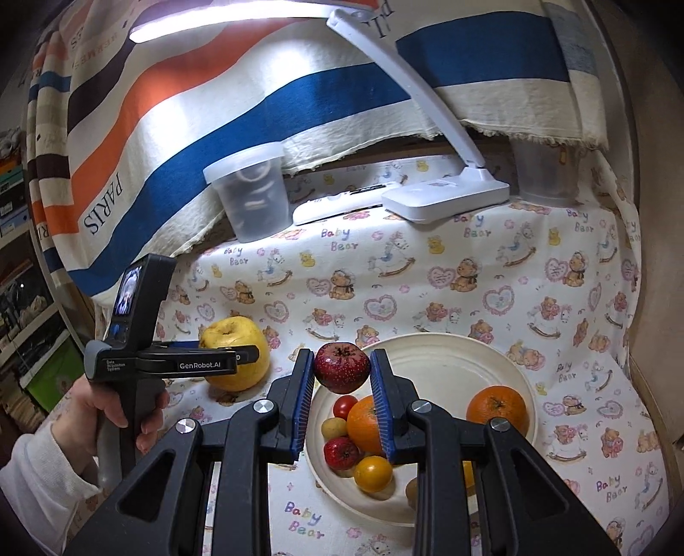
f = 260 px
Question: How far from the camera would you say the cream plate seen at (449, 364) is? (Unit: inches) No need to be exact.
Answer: Roughly 10 inches.

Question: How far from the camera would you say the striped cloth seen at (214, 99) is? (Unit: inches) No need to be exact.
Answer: Roughly 10 inches.

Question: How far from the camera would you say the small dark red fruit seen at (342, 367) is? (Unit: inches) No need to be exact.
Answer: Roughly 4 inches.

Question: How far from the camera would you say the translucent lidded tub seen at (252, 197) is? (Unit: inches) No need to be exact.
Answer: Roughly 11 inches.

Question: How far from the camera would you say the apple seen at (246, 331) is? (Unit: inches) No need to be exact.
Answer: Roughly 11 inches.

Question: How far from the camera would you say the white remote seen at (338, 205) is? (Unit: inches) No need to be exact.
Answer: Roughly 12 inches.

